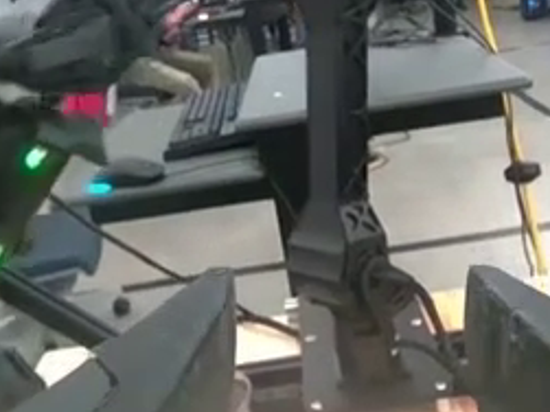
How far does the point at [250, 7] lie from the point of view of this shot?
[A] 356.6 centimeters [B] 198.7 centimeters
A

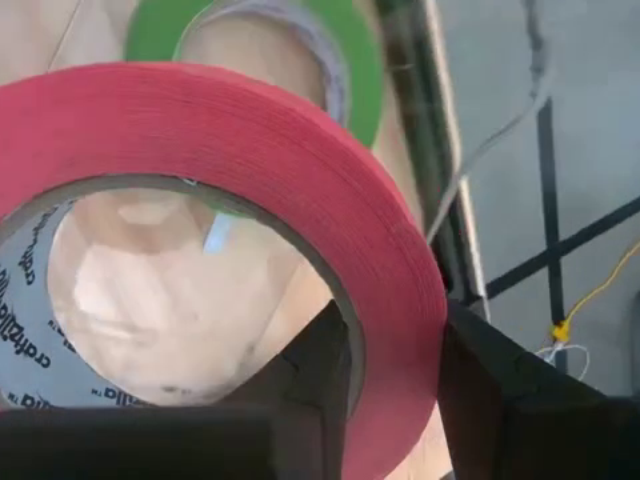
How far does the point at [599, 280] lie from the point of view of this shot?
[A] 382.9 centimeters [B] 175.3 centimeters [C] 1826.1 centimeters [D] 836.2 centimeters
B

